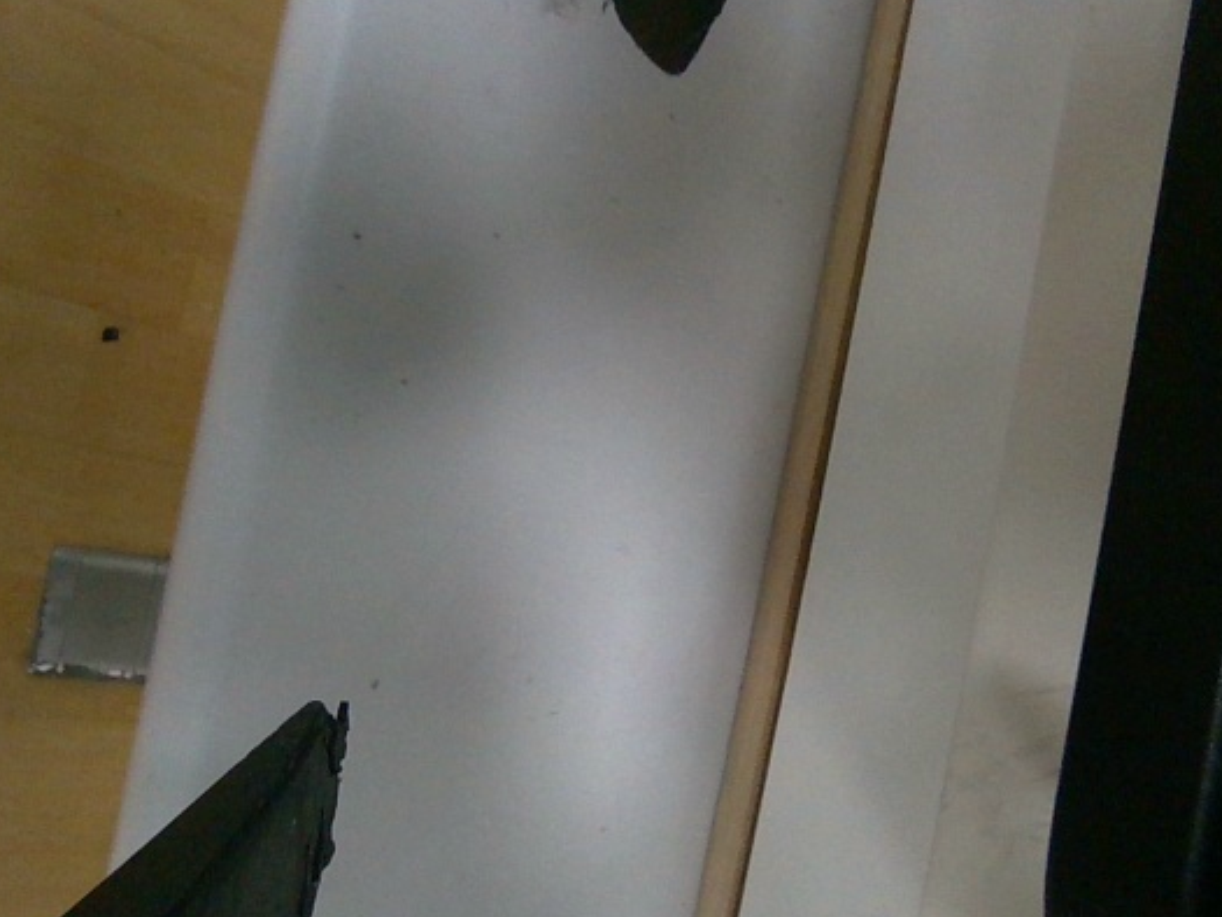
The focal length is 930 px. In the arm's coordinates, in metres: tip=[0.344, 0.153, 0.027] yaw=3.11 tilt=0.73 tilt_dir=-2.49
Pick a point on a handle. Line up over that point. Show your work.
Handle: at (1211, 513)
Going straight down, the gripper lands at: (303, 552)
Gap right in the picture ≈ 0.024 m
Gap up in the picture ≈ 0.025 m
Picture right, in the arm's axes = (cos(yaw), sin(yaw)) = (cos(3.11), sin(3.11)) = (-1.000, 0.032)
Picture up, in the arm's axes = (-sin(yaw), cos(yaw)) = (-0.032, -1.000)
Move = gap right × picture right + gap up × picture up = 0.024 × (-1.000, 0.032) + 0.025 × (-0.032, -1.000) = (-0.025, -0.024) m
Goal = tip + move = (0.344, 0.153) + (-0.025, -0.024) = (0.319, 0.129) m
Length of the move = √((-0.025)² + (-0.024)²) = 0.035 m
Lined up before moving (within 0.02 m)? 0.035 ≥ 0.02, so no
